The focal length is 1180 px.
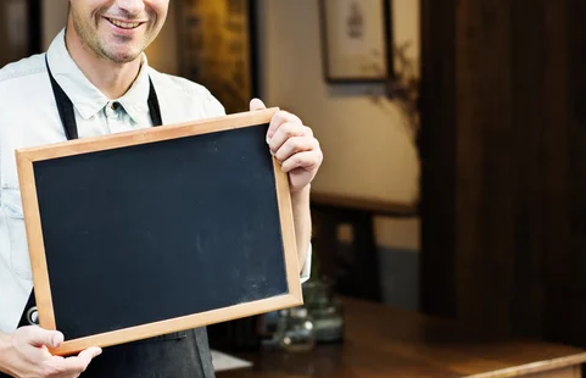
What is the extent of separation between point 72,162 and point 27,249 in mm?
158

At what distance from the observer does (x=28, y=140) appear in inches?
72.5

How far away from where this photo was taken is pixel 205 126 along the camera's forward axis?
1.84 metres

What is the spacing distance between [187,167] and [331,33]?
4.41 m

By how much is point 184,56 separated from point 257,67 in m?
0.53

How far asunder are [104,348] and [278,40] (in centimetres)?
483

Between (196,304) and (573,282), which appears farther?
(573,282)

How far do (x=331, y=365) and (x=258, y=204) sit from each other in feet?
4.21

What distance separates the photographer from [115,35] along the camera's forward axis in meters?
1.80

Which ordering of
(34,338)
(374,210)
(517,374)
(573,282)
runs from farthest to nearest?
(374,210), (573,282), (517,374), (34,338)

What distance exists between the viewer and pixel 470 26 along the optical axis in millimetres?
5379

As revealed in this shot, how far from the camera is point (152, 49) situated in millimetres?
7021

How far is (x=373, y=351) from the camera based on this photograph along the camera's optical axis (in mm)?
3255

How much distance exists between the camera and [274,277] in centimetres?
191

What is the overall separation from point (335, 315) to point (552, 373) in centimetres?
63

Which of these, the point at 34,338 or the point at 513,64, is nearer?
the point at 34,338

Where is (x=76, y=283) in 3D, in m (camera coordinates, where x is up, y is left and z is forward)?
(-0.14, 0.32, 1.77)

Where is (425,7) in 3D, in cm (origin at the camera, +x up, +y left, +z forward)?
(86, -63, 566)

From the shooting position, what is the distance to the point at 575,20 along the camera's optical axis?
15.7ft

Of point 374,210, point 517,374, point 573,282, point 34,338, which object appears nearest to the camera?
point 34,338

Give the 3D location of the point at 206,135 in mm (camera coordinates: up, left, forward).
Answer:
(83, 136, 1861)

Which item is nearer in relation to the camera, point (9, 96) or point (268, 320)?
point (9, 96)

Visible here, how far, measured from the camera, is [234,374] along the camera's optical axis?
119 inches
